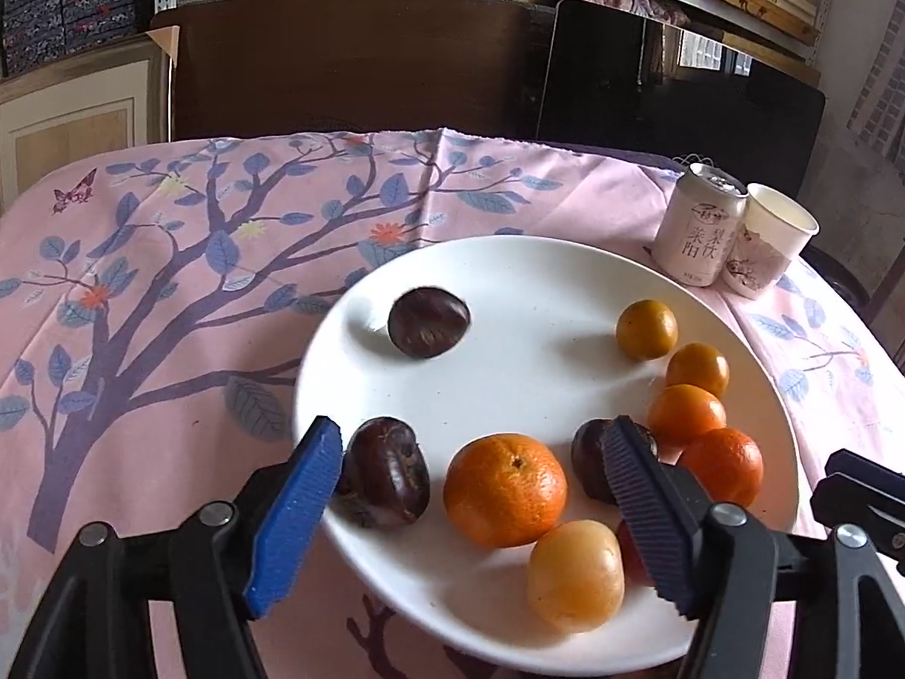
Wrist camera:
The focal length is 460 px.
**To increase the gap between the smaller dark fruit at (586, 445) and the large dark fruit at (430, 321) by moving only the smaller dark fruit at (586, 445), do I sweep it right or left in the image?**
right

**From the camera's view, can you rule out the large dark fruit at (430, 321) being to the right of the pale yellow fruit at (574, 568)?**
yes

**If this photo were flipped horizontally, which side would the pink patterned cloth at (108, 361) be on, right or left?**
right

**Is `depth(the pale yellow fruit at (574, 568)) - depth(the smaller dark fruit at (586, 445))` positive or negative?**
negative

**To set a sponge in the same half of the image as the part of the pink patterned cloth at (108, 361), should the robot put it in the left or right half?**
left

